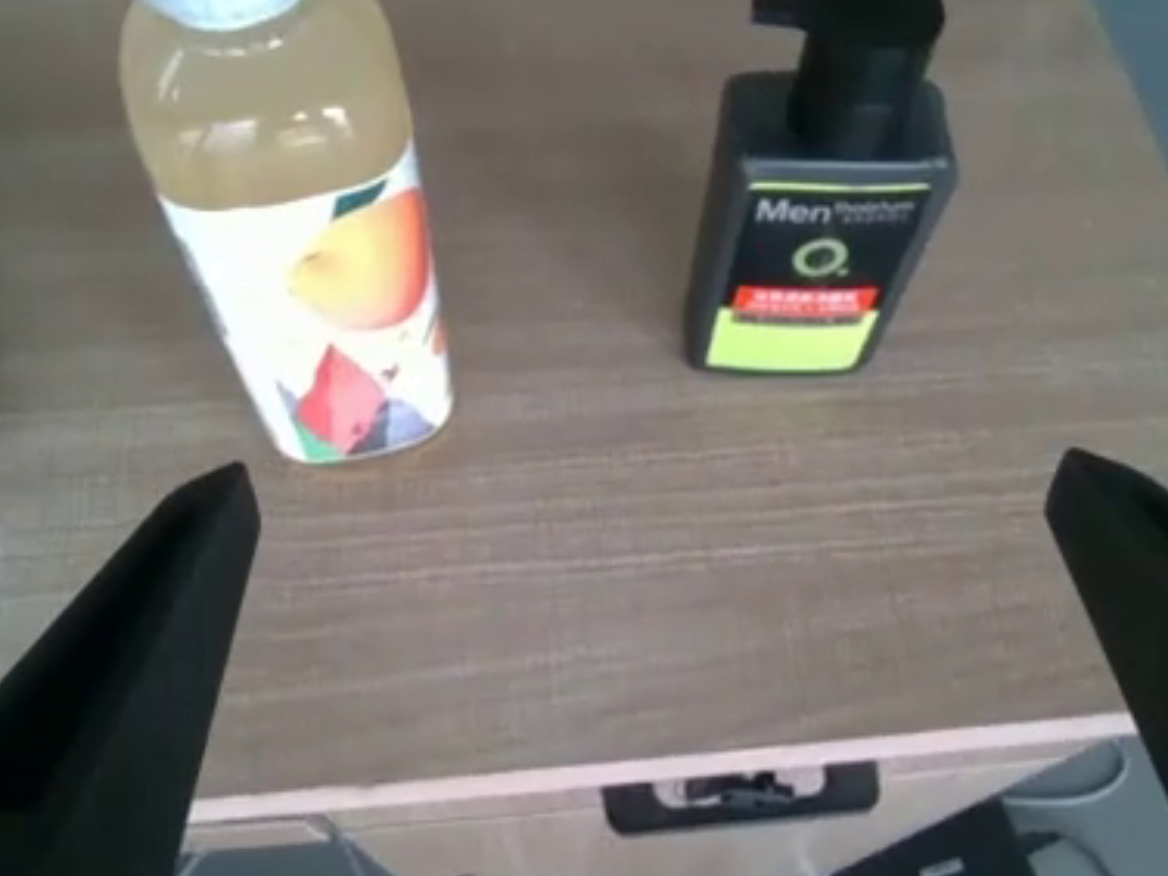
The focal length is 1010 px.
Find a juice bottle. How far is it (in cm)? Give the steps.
Pixel: (293, 253)
Edges: (174, 236), (422, 193)
Size in pixels = √((422 - 174)² + (236 - 193)²) = 252 px
True size ≈ 6.2 cm
Depth = focal length × true size / size in pixels = 1010 × 6.2 / 252 = 24.8 cm
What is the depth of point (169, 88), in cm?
21.9
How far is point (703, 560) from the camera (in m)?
0.337
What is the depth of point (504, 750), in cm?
30.9
